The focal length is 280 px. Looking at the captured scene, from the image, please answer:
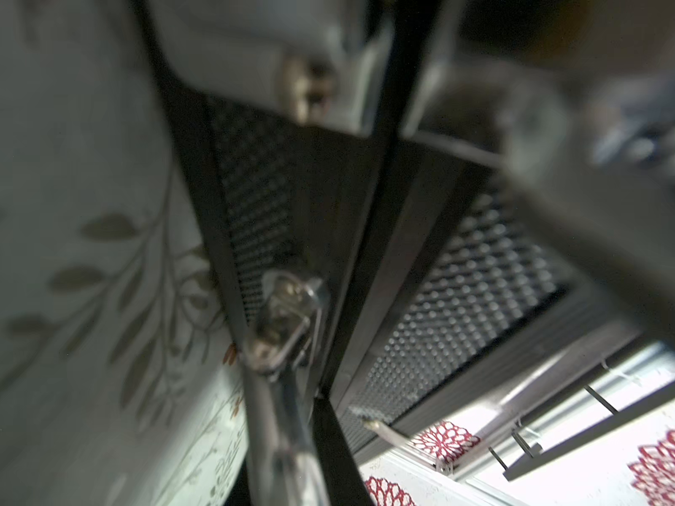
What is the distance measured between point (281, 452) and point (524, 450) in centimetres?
58.6

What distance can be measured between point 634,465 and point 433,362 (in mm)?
780

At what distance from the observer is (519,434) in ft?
1.649

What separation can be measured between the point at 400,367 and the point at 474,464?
0.743 metres

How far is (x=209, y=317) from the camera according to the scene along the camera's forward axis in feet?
0.251

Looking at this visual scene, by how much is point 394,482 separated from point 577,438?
46.3 centimetres

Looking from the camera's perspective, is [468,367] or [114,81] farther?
[468,367]

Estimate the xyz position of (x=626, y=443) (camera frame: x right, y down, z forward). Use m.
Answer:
(0.491, 0.307, 0.557)

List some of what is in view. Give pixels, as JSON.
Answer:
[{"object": "silver metal fitting", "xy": [286, 315]}]

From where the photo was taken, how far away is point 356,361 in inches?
3.13

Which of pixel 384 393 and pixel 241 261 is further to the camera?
pixel 384 393

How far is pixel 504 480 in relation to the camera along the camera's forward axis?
0.731m

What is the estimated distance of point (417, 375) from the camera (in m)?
0.078

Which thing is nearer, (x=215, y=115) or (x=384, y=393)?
(x=215, y=115)

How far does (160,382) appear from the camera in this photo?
0.203 feet

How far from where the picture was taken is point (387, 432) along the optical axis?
9.8 centimetres

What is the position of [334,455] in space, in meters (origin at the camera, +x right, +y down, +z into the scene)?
(-0.001, 0.045, 0.068)

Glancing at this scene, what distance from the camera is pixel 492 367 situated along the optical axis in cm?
6.7
